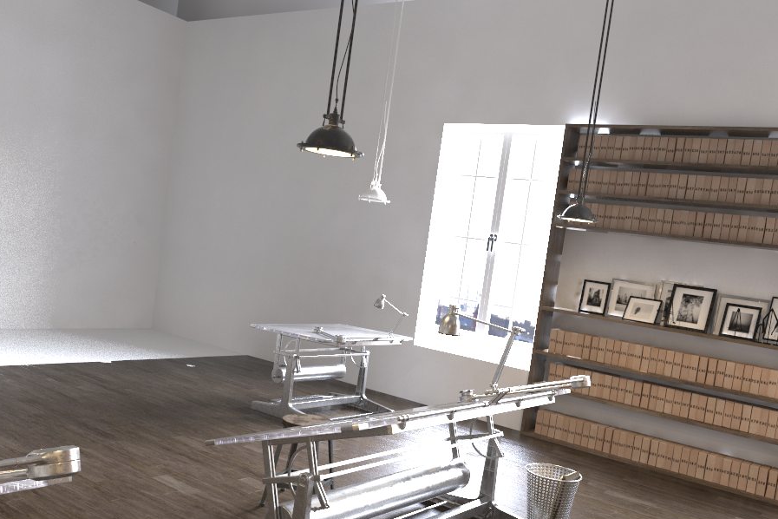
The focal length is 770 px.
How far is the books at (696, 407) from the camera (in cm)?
665.8
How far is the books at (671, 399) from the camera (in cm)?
678.2
